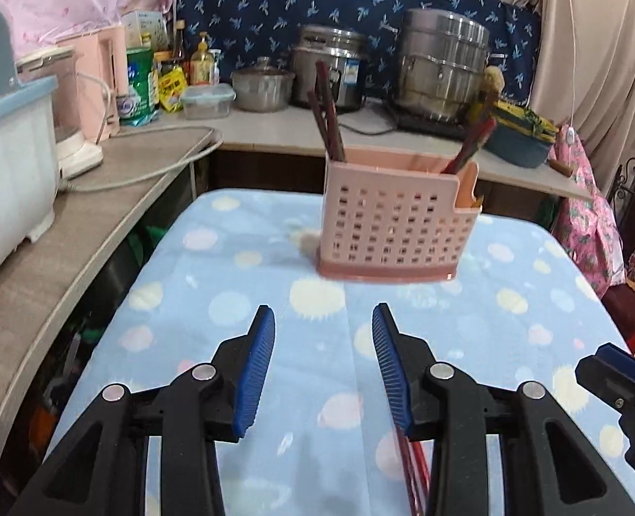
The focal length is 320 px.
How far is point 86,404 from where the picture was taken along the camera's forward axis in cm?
20.9

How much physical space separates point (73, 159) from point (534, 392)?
23.65 inches

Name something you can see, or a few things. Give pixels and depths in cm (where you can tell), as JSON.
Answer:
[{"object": "cloth-covered table", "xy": [229, 307], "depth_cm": 32.8}, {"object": "pink perforated utensil holder", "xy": [393, 225], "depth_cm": 33.2}, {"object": "blender", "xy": [65, 118], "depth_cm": 42.1}, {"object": "wooden side counter", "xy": [14, 287]}]

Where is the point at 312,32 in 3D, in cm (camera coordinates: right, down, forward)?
(-1.6, -63.8, 73.1)

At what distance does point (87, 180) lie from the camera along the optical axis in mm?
387

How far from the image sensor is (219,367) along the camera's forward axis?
85 mm

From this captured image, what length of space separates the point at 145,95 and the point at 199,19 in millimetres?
558

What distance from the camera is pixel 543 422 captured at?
2.12 inches

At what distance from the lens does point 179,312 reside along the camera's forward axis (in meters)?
0.313

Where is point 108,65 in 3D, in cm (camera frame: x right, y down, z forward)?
(-42.0, -36.8, 43.5)

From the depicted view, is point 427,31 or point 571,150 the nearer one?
point 427,31

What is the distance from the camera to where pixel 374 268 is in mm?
370

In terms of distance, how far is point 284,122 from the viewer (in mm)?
748

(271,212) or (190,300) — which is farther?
(271,212)

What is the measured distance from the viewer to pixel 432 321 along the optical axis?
333mm

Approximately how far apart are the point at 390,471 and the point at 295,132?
68.2cm

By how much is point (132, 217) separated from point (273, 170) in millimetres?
486

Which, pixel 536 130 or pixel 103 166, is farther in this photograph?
pixel 536 130
